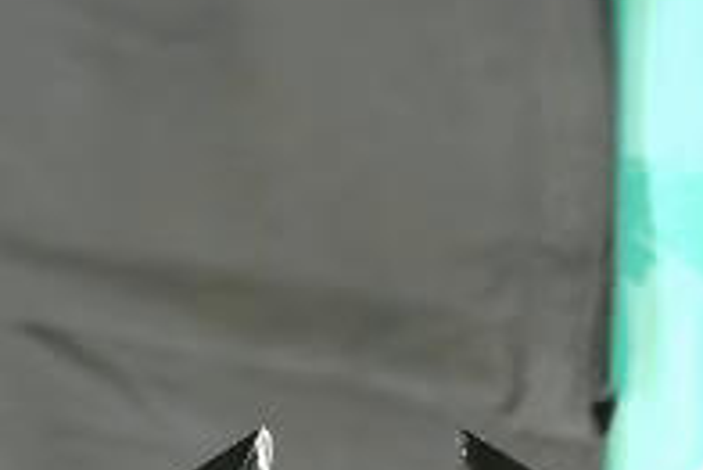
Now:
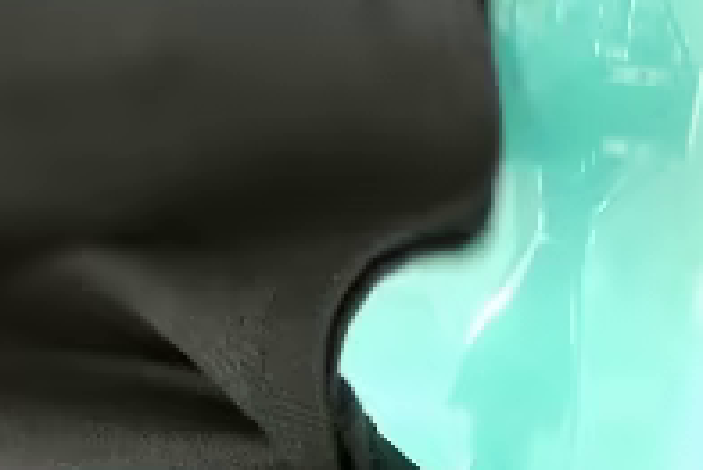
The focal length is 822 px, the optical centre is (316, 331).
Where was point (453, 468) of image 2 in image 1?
out of view
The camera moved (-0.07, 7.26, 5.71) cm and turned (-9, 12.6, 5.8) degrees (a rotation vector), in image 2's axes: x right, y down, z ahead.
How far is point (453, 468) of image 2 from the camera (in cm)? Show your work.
Same point in image 1: out of view, so can't triangulate
Estimated depth ≈ 31.5 cm
